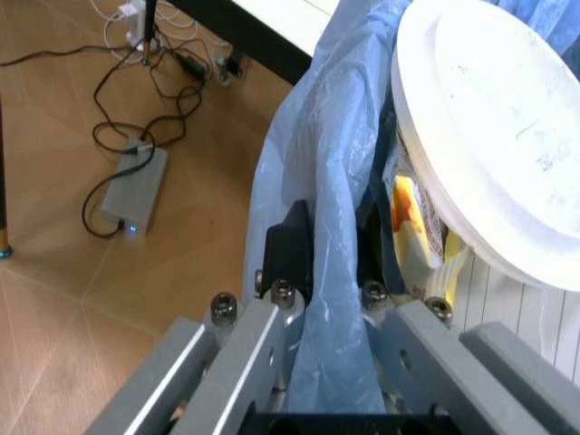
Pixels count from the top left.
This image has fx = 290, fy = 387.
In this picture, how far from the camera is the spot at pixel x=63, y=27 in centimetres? about 114.3 cm
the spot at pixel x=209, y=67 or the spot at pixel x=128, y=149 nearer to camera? the spot at pixel x=128, y=149
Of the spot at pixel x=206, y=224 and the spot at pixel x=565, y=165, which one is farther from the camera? the spot at pixel x=206, y=224
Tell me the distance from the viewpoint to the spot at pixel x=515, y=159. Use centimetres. about 8.3 cm
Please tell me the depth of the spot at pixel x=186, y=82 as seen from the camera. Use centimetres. about 130.3 cm
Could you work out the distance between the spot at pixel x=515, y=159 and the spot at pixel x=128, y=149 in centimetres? about 112.6 cm
